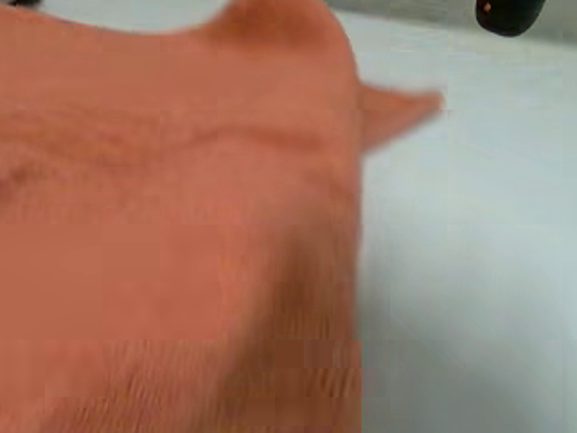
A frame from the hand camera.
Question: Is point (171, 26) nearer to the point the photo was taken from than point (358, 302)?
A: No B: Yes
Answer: A

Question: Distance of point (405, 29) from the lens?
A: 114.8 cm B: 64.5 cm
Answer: B

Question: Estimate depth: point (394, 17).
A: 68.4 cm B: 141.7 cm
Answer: A

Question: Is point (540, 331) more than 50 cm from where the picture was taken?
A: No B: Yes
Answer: A

